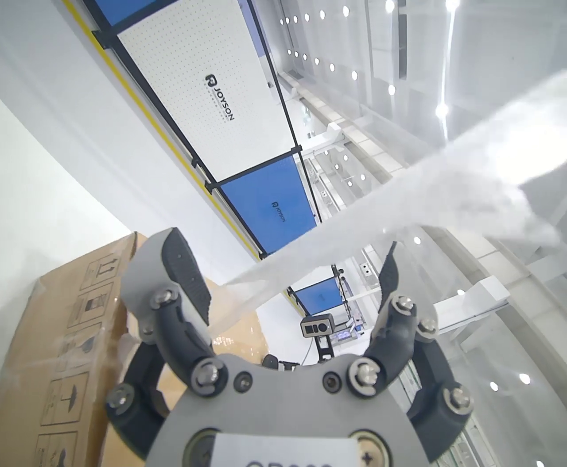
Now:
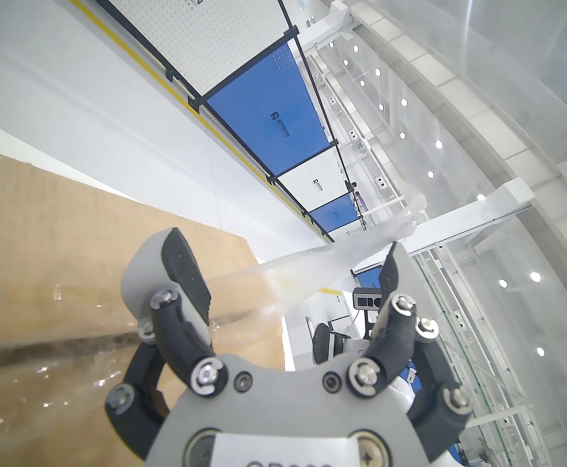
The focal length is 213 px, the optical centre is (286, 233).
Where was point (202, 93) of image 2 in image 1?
[217, 180]
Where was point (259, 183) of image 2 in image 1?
[251, 259]
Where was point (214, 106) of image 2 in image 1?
[225, 191]
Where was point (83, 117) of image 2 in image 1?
[120, 187]
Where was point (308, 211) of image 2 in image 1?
[294, 291]
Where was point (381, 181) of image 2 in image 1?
[365, 268]
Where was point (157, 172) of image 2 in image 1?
hidden
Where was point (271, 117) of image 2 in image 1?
[271, 205]
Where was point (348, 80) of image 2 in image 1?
[338, 180]
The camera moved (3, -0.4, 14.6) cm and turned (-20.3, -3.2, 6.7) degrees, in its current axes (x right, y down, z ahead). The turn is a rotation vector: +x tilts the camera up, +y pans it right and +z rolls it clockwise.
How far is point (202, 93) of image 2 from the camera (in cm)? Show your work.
In image 1: (217, 180)
Lens distortion: small
Without the rotation = (217, 180) rotated by (20.3, 3.2, -6.7) degrees = (209, 100)
Disparity in x = 209 - 202 = 7 px, too small to triangulate
Estimated depth ≈ 184.0 cm
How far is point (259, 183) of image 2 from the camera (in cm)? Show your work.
In image 1: (251, 259)
Lens distortion: small
Without the rotation = (251, 259) rotated by (20.3, 3.2, -6.7) degrees = (262, 186)
Disparity in x = 262 - 259 = 3 px, too small to triangulate
Estimated depth ≈ 261.4 cm
